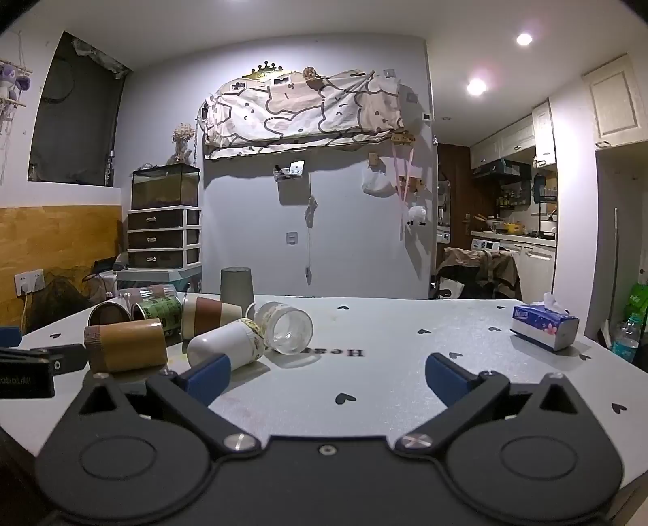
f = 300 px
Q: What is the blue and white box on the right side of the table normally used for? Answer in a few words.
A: Dispensing paper tissues
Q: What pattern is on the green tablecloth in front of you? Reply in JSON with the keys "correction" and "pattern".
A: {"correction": "The table's surface is white, not green.", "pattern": "small black hearts"}
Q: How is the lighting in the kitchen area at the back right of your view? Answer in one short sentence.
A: It is lit by bright ceiling lights.
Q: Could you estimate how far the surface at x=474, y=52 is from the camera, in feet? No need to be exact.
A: Looks like 4 ft.
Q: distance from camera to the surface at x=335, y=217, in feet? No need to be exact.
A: It's 4 ft away.
